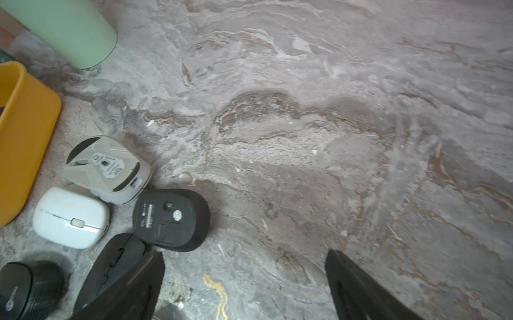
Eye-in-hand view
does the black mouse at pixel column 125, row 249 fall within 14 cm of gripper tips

no

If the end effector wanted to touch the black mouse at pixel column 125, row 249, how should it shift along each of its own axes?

left 13.5 cm, down 8.6 cm, forward 7.2 cm

